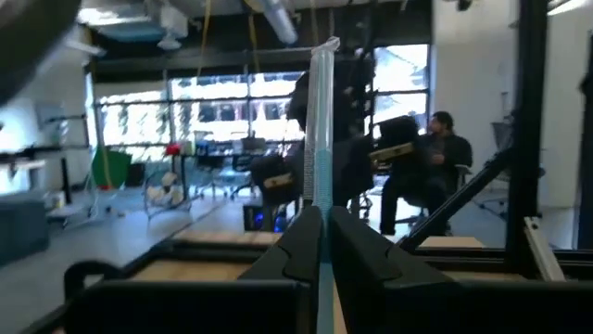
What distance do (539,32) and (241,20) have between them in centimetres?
457.8

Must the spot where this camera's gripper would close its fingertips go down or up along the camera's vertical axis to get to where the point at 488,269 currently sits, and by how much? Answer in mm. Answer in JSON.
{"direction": "down", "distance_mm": 179}

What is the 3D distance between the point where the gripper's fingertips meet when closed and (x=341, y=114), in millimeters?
266

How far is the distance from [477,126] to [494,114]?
0.236m

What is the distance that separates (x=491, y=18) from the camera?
3728 millimetres

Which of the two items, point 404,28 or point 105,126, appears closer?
point 404,28

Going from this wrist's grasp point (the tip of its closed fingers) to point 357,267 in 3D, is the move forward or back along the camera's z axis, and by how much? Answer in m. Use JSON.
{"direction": "back", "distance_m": 0.038}

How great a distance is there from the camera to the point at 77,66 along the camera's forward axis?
445.6 cm

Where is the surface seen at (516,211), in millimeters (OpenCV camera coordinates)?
(416, 80, 567)

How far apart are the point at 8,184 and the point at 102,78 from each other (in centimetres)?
210.3

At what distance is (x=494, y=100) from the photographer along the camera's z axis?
375.3 cm

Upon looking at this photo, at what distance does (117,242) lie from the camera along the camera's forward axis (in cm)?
328.7

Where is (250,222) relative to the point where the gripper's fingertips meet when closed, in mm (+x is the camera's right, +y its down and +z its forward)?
(-465, 475, 2728)

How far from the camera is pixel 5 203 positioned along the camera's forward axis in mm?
2875

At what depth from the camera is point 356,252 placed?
72mm

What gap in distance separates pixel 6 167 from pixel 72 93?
59.33 inches

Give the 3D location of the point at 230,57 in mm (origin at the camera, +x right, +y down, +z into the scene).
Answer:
(-1029, -1678, 4494)

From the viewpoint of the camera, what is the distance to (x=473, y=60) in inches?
149.13

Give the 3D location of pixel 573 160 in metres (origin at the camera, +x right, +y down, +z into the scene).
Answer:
(2.731, -0.098, 2.954)

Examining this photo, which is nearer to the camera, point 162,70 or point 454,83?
point 454,83

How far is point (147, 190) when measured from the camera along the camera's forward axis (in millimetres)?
4653

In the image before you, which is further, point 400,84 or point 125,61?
point 125,61

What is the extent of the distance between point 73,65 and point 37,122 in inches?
43.96

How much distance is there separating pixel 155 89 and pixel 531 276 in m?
5.098

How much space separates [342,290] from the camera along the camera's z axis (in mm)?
86
